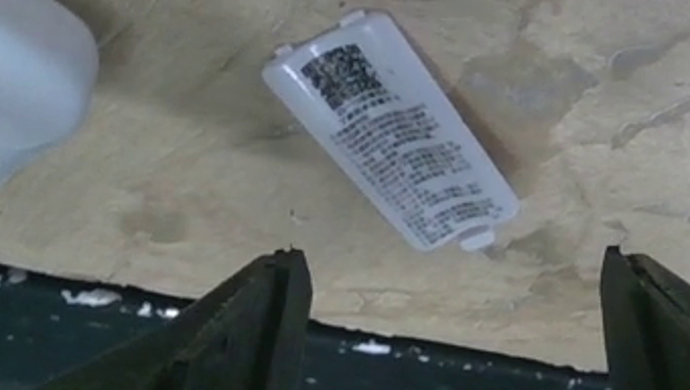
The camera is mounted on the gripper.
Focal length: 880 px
Q1. Quick one: depth of the surface at (682, 348)?
[A] 306 mm
[B] 96 mm
[C] 208 mm
[D] 141 mm
A1. B

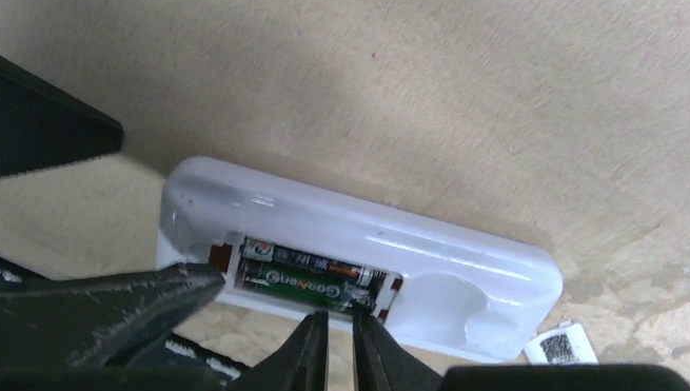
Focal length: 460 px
Q2. Quick one: depth of the surface at (476, 215)?
[A] 71 mm
[B] 34 mm
[C] 151 mm
A2. C

